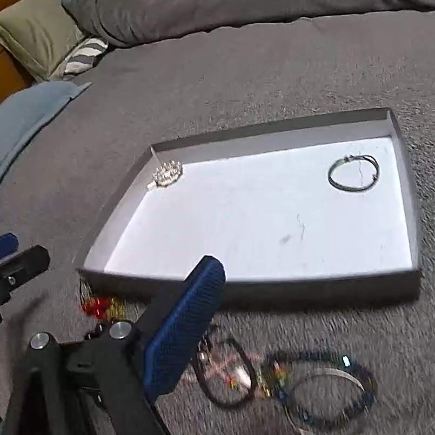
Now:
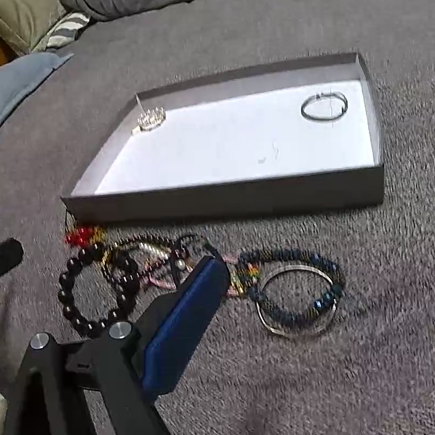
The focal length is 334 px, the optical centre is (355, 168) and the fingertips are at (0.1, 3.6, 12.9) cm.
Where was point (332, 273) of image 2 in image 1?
[364, 378]
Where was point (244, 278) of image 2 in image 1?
[270, 380]
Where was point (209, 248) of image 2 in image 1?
[233, 341]
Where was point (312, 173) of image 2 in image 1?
[343, 276]
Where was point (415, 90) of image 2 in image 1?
out of view
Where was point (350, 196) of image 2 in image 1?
[384, 295]
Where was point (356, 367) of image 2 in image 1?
out of view
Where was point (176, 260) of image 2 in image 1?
[198, 353]
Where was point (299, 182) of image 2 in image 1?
[329, 283]
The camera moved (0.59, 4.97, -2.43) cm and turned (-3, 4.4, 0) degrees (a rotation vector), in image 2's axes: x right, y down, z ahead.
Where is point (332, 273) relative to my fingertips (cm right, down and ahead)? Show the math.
Same point in image 1: (364, 378)
Lens distortion: too large to triangulate
Estimated depth ≈ 19.5 cm
Right of the camera ≈ -1.3 cm
Down from the camera ≈ 6.3 cm
Offset = (right, down, depth) - fingertips = (-1.3, 6.3, 19.5) - (0.1, 3.6, 12.9) = (-1.4, 2.7, 6.6) cm
If I closed now, would that point be between the fingertips? no
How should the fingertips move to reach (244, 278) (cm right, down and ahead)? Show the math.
Same point in image 1: (270, 380)
Lens distortion: too large to triangulate
Estimated depth ≈ 19.2 cm
Right of the camera ≈ -6.9 cm
Down from the camera ≈ 6.8 cm
Offset = (right, down, depth) - fingertips = (-6.9, 6.8, 19.2) - (0.1, 3.6, 12.9) = (-7.0, 3.2, 6.3) cm
If I closed now, would that point be between the fingertips? no
